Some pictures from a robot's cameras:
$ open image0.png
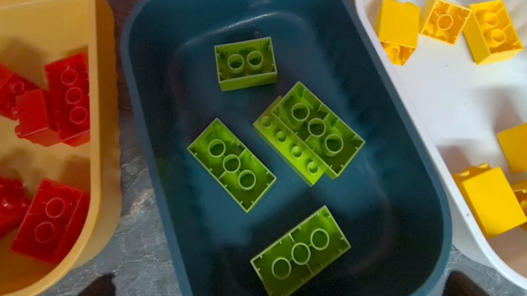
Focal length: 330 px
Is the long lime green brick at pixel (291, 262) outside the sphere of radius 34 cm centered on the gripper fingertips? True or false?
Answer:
False.
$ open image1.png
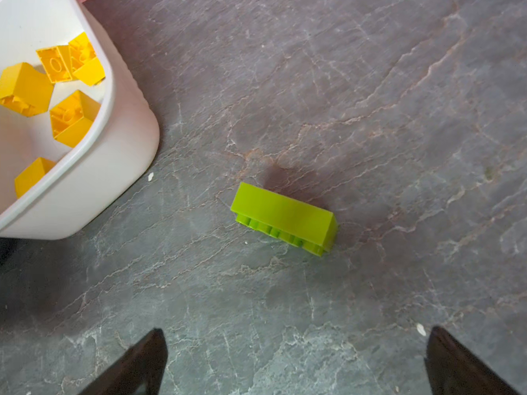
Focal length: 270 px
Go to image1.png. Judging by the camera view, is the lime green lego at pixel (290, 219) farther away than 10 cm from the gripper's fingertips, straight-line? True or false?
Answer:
False.
